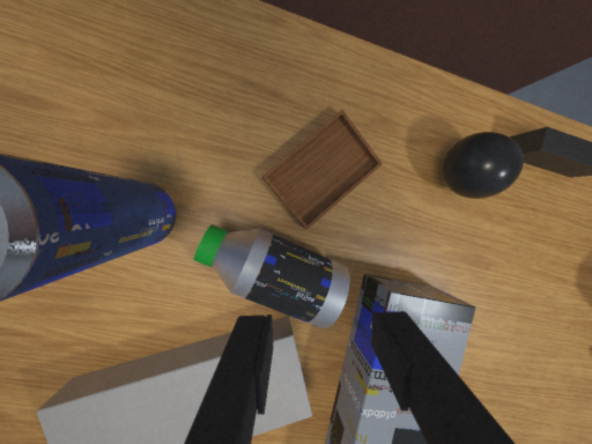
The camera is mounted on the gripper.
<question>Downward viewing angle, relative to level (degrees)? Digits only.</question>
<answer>81</answer>
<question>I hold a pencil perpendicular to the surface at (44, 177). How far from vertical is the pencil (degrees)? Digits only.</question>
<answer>90</answer>
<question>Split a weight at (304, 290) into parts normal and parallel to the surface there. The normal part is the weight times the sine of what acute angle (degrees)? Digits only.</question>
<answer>86</answer>
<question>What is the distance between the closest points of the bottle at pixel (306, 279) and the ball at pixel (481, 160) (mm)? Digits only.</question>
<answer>118</answer>
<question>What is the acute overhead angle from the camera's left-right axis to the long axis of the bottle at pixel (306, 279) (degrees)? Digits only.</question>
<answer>25</answer>
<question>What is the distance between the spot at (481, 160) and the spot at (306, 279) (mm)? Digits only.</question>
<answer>163</answer>
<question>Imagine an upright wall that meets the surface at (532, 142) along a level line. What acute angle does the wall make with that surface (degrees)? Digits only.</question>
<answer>0</answer>
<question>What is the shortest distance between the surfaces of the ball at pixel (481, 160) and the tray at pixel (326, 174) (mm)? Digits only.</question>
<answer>54</answer>
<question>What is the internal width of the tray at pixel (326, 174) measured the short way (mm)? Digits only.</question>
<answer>54</answer>
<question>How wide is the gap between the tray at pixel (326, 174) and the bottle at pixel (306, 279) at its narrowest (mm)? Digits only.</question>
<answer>17</answer>
